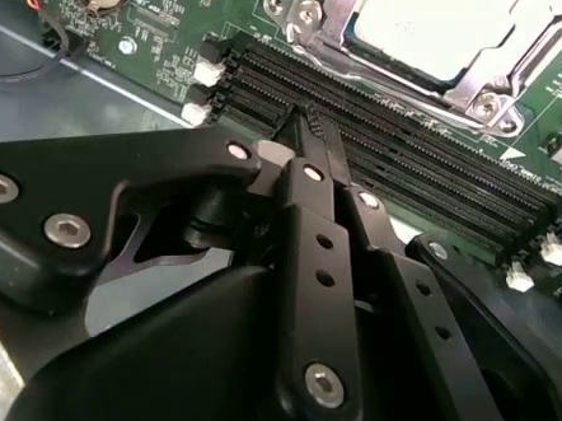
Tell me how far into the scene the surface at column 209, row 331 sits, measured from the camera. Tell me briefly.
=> The surface at column 209, row 331 appears at a camera distance of 0.075 meters.
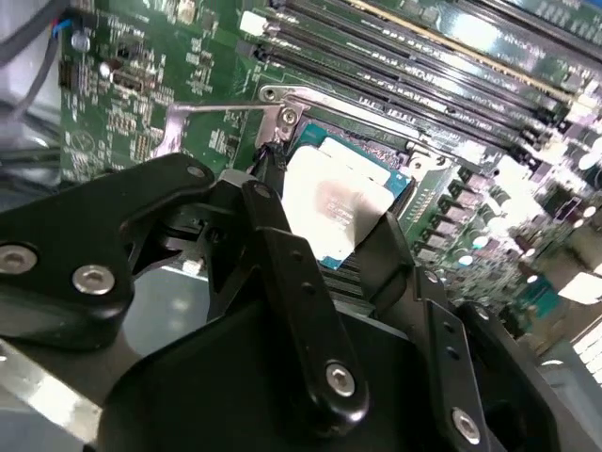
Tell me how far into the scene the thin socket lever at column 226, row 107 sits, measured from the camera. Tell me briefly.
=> The thin socket lever at column 226, row 107 appears at a camera distance of 0.181 meters.
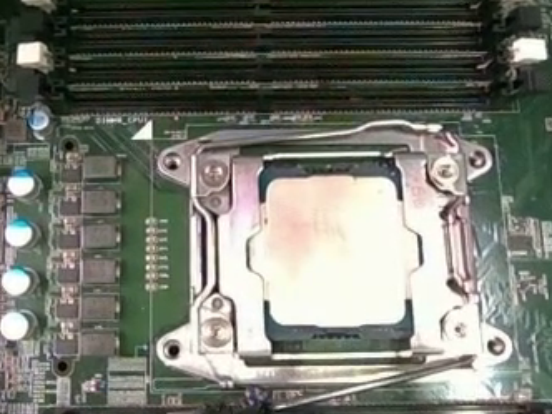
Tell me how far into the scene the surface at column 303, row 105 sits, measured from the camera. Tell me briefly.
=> The surface at column 303, row 105 appears at a camera distance of 0.208 meters.
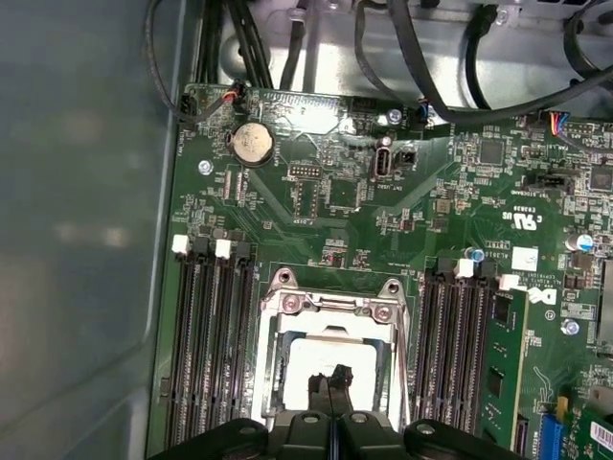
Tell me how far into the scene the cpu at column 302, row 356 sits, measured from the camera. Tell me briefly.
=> The cpu at column 302, row 356 appears at a camera distance of 0.189 meters.
